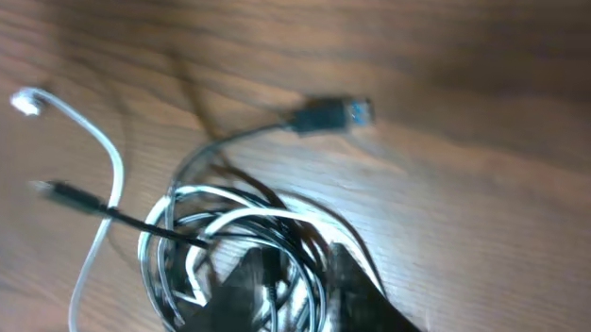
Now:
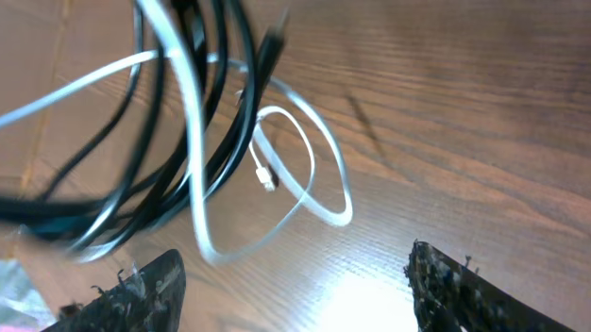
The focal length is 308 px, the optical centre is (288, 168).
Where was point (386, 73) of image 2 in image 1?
out of view
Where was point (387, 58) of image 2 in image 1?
out of view
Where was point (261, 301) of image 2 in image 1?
[91, 305]
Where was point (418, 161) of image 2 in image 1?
[229, 105]
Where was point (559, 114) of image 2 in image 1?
[377, 21]
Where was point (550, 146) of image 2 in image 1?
[371, 66]
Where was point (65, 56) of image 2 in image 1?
out of view
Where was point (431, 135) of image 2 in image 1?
[239, 66]
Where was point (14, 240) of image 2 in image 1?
out of view
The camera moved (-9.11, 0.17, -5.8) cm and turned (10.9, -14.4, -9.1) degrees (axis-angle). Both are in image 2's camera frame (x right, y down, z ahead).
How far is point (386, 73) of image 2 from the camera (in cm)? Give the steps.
Match in image 1: out of view, so can't triangulate
Estimated depth ~ 27.4 cm
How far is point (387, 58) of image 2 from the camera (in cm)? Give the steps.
Match in image 1: out of view, so can't triangulate
Estimated depth ~ 27.5 cm
